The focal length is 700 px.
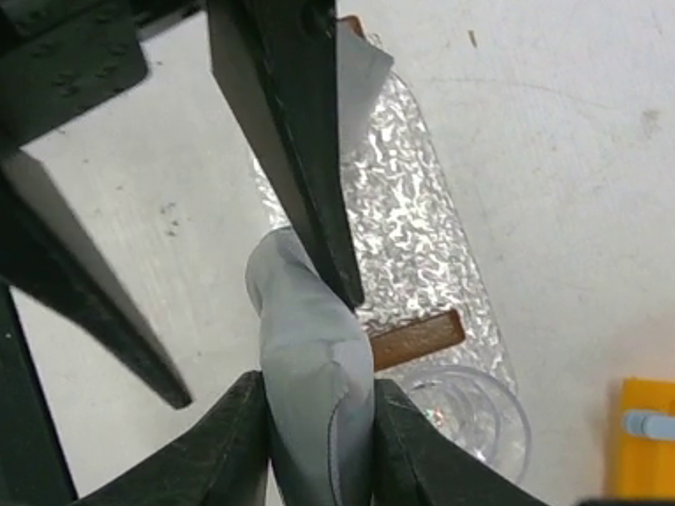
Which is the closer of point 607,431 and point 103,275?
point 103,275

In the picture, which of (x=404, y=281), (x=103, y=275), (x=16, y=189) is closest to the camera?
(x=16, y=189)

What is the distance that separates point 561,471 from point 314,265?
1.135ft

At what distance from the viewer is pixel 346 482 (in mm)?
115

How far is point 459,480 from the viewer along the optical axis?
8.6 cm

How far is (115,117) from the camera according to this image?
46.8cm

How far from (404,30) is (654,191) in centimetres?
19.7

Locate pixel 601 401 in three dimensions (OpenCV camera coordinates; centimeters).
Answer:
(17.5, 9.8, 45.4)

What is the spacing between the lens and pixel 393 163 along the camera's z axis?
46.2cm

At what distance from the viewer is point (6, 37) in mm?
130

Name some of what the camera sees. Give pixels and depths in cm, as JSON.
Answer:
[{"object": "toothpaste", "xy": [318, 334], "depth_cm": 13.5}, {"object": "tray", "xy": [407, 184], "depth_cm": 46.2}]

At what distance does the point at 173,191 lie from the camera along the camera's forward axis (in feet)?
1.524

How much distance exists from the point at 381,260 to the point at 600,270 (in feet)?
0.477

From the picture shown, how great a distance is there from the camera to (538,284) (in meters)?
0.460

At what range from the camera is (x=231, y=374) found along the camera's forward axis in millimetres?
455

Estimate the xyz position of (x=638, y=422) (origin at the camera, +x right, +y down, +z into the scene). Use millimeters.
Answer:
(173, 97, 392)

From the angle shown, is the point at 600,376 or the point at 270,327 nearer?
the point at 270,327

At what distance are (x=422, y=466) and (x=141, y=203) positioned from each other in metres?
0.404
